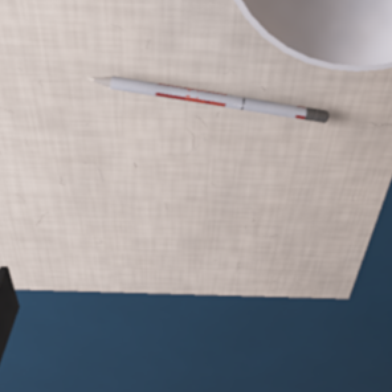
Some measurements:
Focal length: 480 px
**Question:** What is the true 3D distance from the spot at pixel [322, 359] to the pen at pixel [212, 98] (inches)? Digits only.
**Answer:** 12.2

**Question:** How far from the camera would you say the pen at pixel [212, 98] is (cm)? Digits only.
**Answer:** 28.7

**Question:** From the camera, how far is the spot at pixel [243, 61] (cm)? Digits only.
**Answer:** 28.0

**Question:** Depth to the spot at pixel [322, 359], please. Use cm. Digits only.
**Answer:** 48.0

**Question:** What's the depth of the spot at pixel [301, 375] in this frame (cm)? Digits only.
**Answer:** 49.8

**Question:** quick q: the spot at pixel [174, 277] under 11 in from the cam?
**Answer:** No

